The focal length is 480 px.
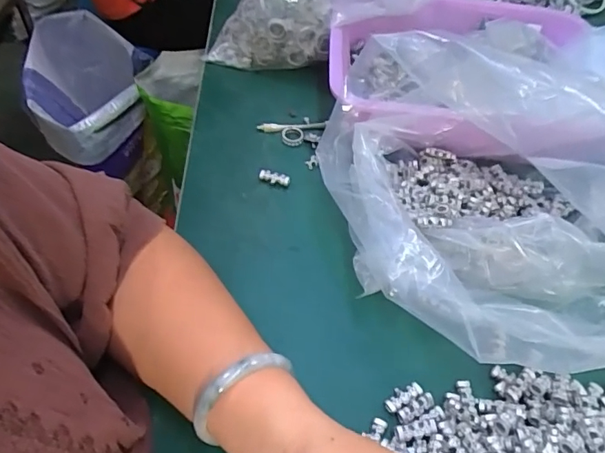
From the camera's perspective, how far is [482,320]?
35.3 centimetres

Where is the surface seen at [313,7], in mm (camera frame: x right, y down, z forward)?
(12, -238, 521)

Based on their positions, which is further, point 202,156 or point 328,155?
point 202,156

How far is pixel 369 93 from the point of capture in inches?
16.89

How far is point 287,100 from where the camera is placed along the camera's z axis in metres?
0.545

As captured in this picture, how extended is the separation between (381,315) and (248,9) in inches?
14.98

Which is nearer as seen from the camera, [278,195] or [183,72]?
[278,195]

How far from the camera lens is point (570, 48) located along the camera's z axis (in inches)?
21.41

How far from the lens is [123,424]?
27.1cm

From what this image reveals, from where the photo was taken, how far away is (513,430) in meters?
0.328

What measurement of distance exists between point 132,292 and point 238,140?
243mm

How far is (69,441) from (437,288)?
0.253 m

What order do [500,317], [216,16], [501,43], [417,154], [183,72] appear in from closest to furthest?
[500,317] < [417,154] < [501,43] < [216,16] < [183,72]

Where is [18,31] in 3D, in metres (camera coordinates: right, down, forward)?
(-0.978, -0.672, 1.645)

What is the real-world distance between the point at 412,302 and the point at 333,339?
9.6cm

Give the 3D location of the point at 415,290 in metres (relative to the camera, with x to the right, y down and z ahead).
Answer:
(0.085, 0.048, 0.358)

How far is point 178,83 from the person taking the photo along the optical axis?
0.779 meters

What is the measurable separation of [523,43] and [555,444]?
0.421 meters

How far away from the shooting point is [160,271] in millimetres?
321

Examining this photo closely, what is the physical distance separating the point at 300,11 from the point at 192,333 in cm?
38.7

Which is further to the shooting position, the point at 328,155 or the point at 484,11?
the point at 484,11

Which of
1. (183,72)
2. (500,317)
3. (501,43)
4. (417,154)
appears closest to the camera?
(500,317)

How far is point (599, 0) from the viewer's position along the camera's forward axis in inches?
29.32
